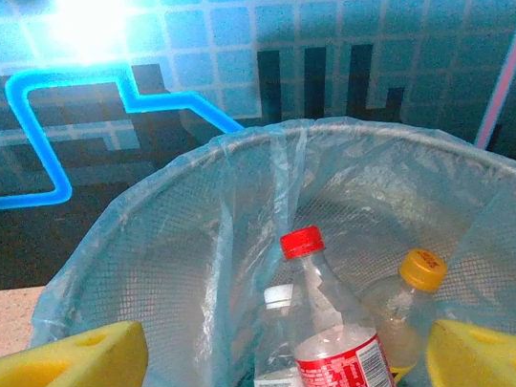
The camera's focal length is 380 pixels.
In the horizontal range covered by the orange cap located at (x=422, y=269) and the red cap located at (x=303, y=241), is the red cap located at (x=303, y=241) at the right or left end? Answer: Left.
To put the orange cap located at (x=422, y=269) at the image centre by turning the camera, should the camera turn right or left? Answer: Right.
